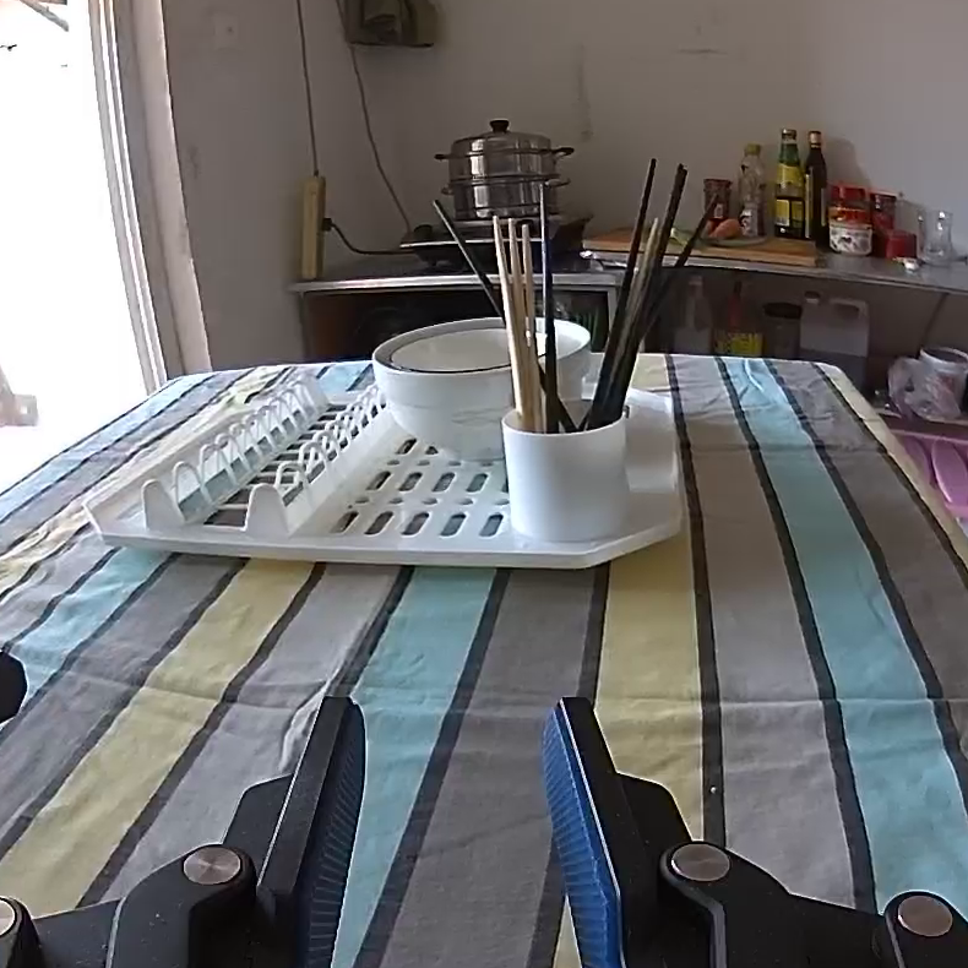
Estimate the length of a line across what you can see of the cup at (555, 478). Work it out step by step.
True span: about 6.4 cm
Endpoints: (507, 478), (627, 478)
Apparent span = 627 - 507 = 120 px
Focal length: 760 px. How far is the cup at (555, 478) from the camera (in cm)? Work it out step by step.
Distance = focal length * true span / apparent span = 760 * 6.4 / 120 = 40.5 cm
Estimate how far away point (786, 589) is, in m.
0.36
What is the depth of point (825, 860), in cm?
21.3
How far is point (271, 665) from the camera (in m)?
0.34
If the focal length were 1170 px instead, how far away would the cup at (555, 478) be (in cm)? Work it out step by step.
Distance = focal length * true span / apparent span = 1170 * 6.4 / 120 = 62.4 cm
